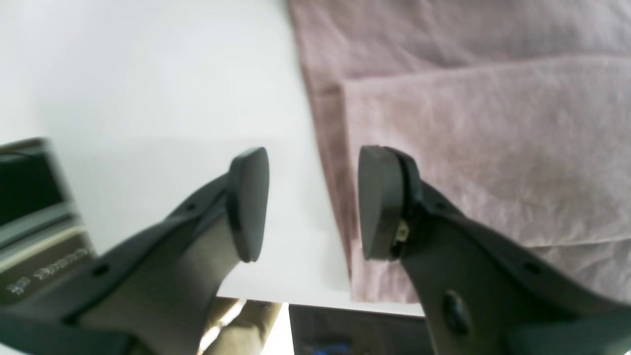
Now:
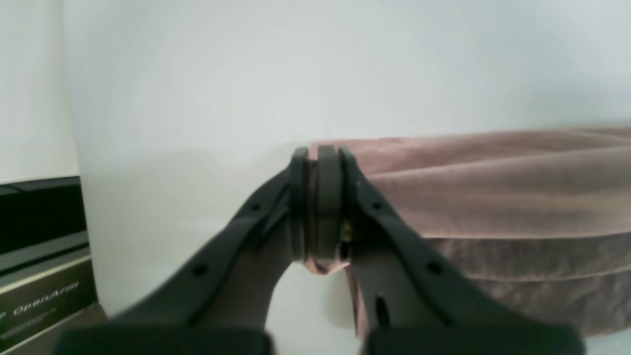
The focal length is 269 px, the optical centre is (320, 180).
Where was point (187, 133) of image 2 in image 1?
[141, 82]
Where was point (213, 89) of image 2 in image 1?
[158, 26]
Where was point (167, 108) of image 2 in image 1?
[115, 54]
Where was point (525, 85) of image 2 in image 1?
out of view
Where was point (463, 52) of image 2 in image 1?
out of view
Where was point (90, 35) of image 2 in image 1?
out of view
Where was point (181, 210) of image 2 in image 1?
[151, 166]
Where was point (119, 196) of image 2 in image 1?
[90, 158]
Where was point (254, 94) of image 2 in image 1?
[203, 27]
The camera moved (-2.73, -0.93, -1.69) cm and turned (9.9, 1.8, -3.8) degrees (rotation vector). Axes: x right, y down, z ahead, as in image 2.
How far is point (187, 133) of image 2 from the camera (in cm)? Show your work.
In image 1: (141, 82)
Lens distortion: small
Corrected for the turn = (141, 82) rotated by (-9.9, -1.8, 3.8) degrees = (143, 119)
Shift in x = 143 - 187 = -44 px
Pixels from centre = 143 - 320 = -177 px
Depth = (focal length · move right - pixels from centre · move ahead) / shift = (269 · (-2.73) - (-177) · (-1.69)) / (-44) = (-734.37 - 299.13) / (-44) = -1033.5 / (-44) = 23.5 cm
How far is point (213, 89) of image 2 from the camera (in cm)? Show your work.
In image 1: (158, 26)
Lens distortion: small
Corrected for the turn = (158, 26) rotated by (-9.9, -1.8, 3.8) degrees = (169, 71)
Shift in x = 169 - 213 = -44 px
Pixels from centre = 169 - 320 = -151 px
Depth = (focal length · move right - pixels from centre · move ahead) / shift = (269 · (-2.73) - (-151) · (-1.69)) / (-44) = (-734.37 - 255.19) / (-44) = -989.56 / (-44) = 22.5 cm
